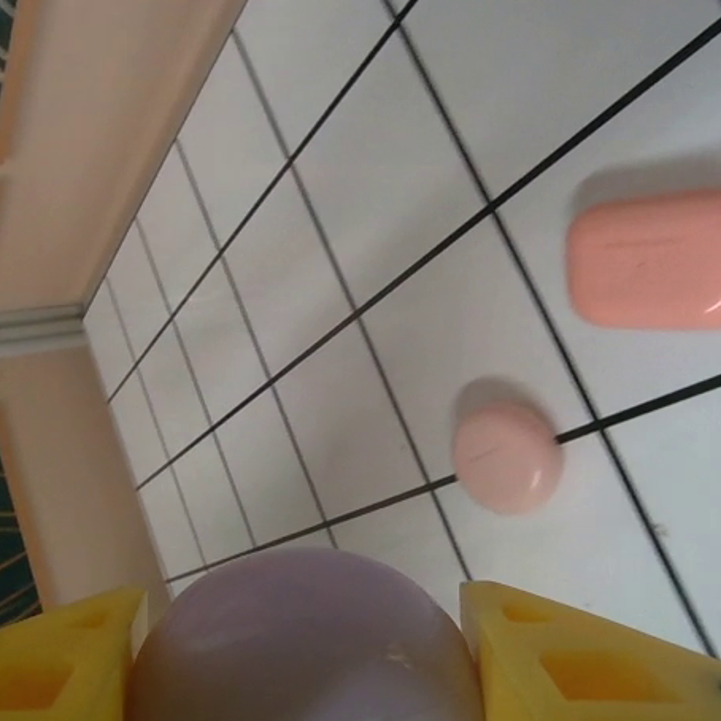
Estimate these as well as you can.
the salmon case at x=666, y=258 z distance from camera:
196 millimeters
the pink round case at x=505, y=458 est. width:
47 millimeters
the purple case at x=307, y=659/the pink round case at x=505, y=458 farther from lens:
the pink round case
